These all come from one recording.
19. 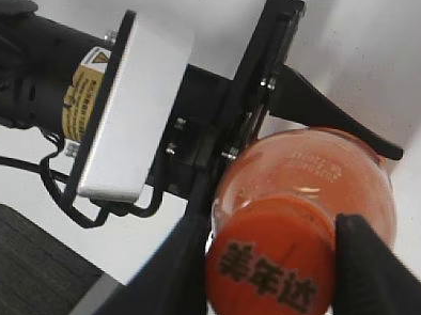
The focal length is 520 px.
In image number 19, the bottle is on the right.
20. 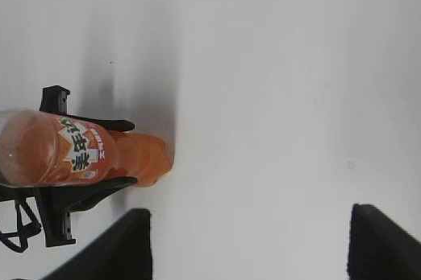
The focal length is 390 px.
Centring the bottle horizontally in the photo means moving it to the right.
